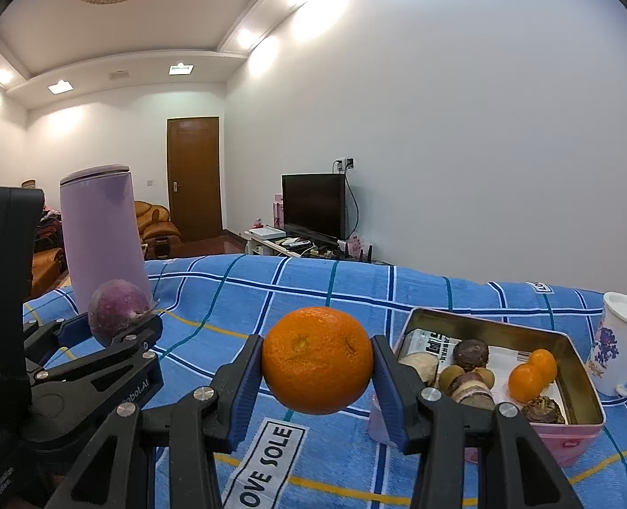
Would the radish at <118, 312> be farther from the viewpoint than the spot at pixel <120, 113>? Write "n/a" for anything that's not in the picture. nope
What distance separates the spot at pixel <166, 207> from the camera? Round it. about 391cm
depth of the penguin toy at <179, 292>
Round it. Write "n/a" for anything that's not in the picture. n/a
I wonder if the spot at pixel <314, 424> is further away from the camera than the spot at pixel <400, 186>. nope
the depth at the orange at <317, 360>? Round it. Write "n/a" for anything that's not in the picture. about 9cm
